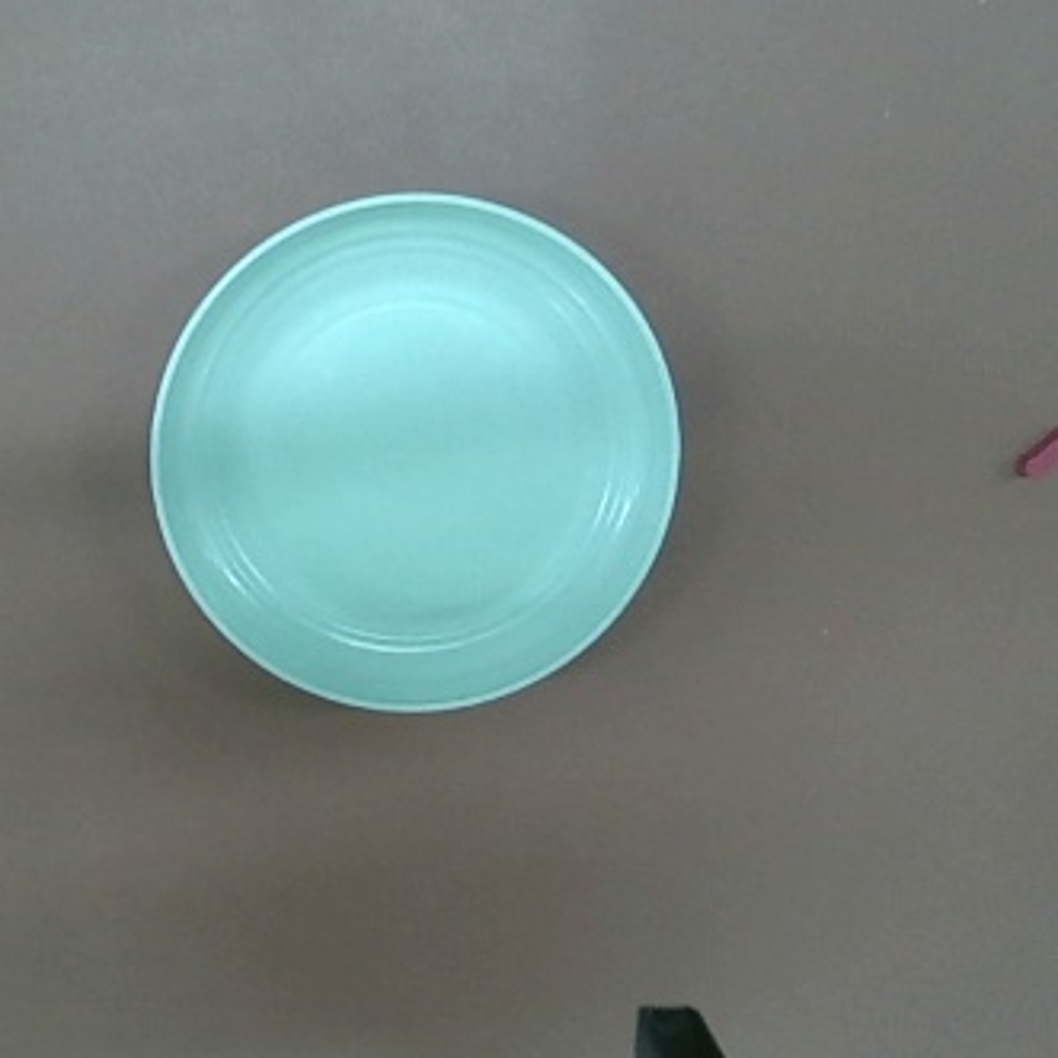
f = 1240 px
Prompt: Is the green plate more than 42 cm in width? Write 1 for yes and 0 for no.
Response: 0

